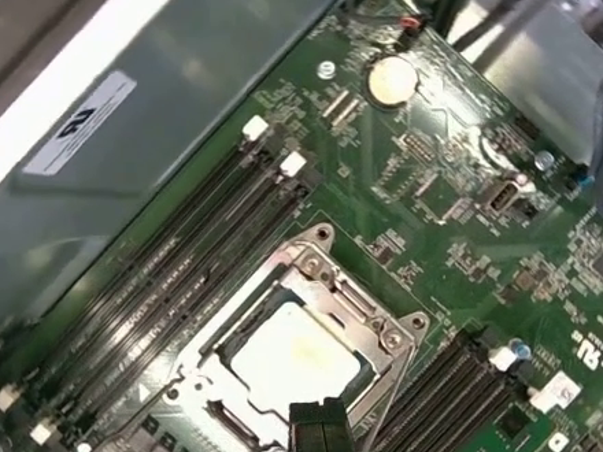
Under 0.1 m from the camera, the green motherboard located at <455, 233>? Nope
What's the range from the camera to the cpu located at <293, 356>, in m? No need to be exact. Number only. 0.23
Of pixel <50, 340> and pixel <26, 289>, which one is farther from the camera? pixel <50, 340>
